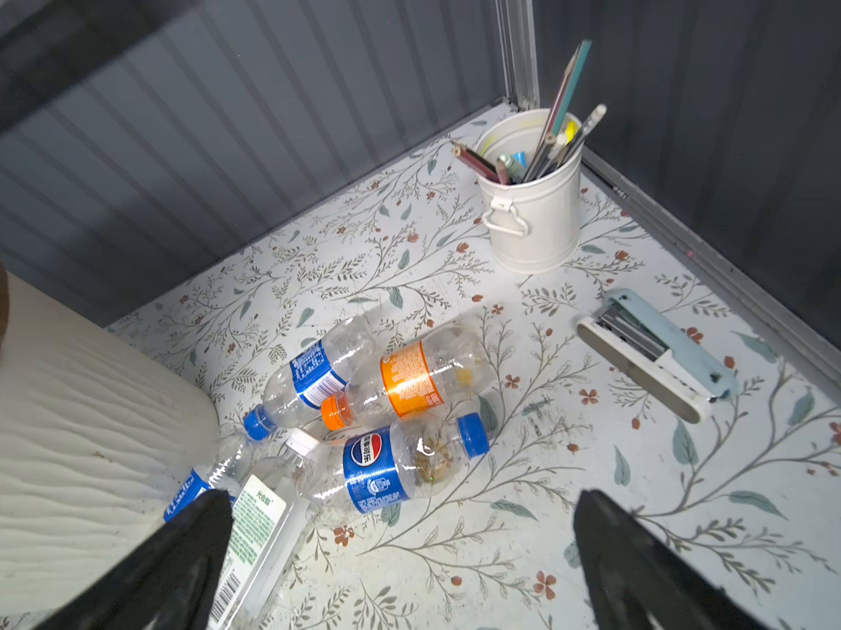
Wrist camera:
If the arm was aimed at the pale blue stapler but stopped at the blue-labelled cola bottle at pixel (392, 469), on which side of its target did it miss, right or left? Left
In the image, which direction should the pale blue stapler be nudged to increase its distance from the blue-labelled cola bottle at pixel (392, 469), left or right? Right
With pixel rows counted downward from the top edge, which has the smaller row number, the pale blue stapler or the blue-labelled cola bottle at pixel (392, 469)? The pale blue stapler
